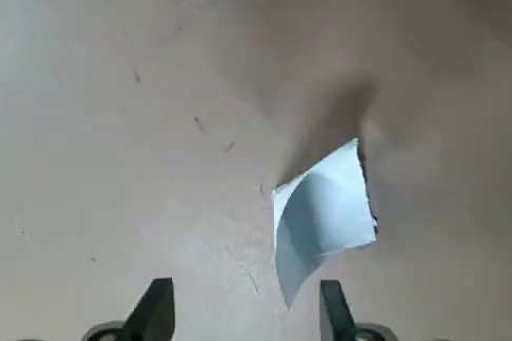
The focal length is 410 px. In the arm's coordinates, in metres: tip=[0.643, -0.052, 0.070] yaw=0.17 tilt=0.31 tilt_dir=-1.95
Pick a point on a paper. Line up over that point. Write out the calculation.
Paper: at (325, 210)
Where the gripper would land: (272, 220)
Error right in the picture ~ 0.025 m
Error up in the picture ~ 0.004 m
Picture right, in the arm's axes = (cos(yaw), sin(yaw)) = (cos(0.17), sin(0.17)) = (0.986, 0.169)
Picture up, in the arm's axes = (-sin(yaw), cos(yaw)) = (-0.169, 0.986)
Move = error right * picture right + error up * picture up = 0.025 * (0.986, 0.169) + 0.004 * (-0.169, 0.986) = (0.024, 0.008) m
Goal = tip + move = (0.643, -0.052) + (0.024, 0.008) = (0.667, -0.044) m
Length of the move = sqrt(0.024**2 + 0.008**2) = 0.025 m
Lined up already (within 0.02 m)? 0.025 >= 0.02, so no
